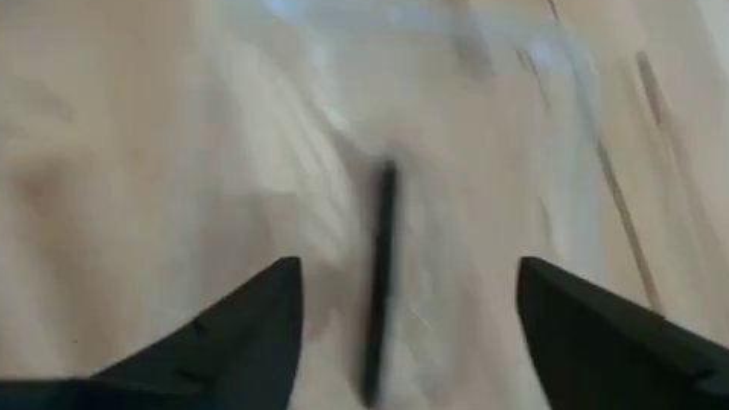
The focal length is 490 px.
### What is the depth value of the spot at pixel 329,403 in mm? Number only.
203

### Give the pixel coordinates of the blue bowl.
Not in view.

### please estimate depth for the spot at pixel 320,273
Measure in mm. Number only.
205

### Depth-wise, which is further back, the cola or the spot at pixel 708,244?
Not in the image.

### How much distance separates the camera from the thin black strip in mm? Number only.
209

